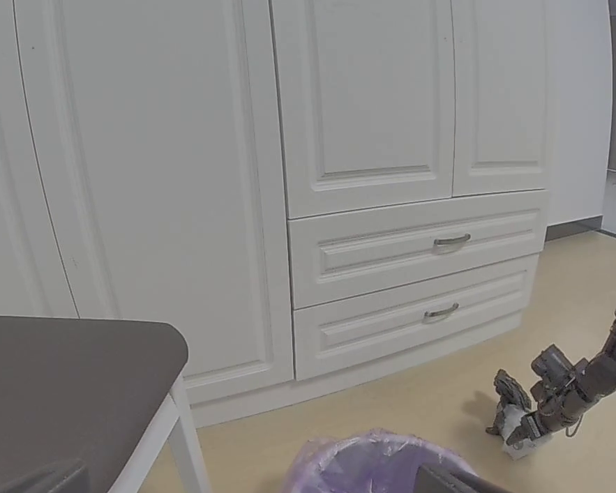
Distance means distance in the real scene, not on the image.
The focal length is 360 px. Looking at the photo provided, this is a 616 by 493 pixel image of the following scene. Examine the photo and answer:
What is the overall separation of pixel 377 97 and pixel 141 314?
1.937ft

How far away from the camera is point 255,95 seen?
57.4 cm

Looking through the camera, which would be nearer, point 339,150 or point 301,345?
point 339,150

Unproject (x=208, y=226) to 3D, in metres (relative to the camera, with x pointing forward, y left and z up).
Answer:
(0.601, 0.168, 0.037)

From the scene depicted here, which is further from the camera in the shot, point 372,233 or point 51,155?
point 372,233

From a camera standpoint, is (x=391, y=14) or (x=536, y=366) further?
(x=391, y=14)

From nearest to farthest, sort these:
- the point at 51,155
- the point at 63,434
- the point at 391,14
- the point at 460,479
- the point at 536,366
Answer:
the point at 460,479, the point at 63,434, the point at 51,155, the point at 536,366, the point at 391,14

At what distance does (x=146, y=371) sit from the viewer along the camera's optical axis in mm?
251

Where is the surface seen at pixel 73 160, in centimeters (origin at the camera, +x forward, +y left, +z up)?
(48.1, 35.4, 14.2)

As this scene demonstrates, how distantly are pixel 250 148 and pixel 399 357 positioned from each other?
631 mm

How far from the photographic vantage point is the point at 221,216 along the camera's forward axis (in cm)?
60.6

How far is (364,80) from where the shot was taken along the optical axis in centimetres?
64.7

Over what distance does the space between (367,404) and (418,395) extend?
0.432 ft

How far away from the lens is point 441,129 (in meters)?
0.747

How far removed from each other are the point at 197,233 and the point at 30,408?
42.5cm

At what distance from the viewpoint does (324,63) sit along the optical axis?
60.7cm

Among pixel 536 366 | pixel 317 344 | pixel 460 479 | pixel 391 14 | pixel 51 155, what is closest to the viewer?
pixel 460 479

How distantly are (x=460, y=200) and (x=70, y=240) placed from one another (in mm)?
794

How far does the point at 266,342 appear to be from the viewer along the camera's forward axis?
714 millimetres

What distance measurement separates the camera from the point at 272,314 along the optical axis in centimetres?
70.1

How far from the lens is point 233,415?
743mm

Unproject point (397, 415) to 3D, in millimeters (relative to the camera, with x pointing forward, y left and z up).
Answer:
(766, -214, -377)

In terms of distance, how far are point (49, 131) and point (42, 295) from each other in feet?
0.902
